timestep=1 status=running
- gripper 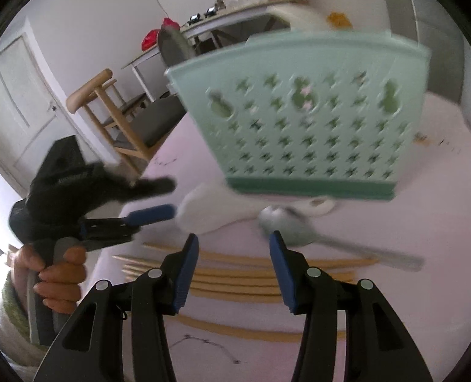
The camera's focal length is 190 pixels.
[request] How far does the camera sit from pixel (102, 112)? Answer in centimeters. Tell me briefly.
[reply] Approximately 125.7cm.
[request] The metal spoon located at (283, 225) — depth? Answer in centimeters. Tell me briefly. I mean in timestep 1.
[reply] The depth is 15.4cm.
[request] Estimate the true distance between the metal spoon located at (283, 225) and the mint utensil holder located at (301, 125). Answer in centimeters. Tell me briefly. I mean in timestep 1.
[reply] Around 8.3cm.
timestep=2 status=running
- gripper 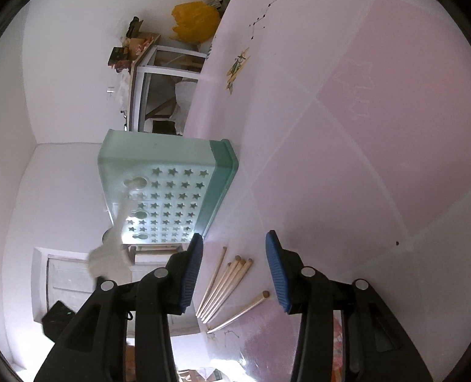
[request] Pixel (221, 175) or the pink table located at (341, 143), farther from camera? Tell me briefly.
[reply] Pixel (221, 175) lies farther out.
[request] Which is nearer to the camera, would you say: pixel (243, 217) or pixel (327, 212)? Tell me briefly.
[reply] It looks like pixel (327, 212) is nearer.
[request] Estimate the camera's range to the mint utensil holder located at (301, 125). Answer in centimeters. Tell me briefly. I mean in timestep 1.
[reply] I'd estimate 12.0cm.
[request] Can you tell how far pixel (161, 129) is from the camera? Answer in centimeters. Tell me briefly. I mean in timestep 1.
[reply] 57.6cm, roughly.
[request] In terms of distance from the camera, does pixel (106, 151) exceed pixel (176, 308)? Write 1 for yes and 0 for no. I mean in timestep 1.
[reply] 1
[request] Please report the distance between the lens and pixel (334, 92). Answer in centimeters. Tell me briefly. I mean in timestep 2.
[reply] Approximately 8.5cm.
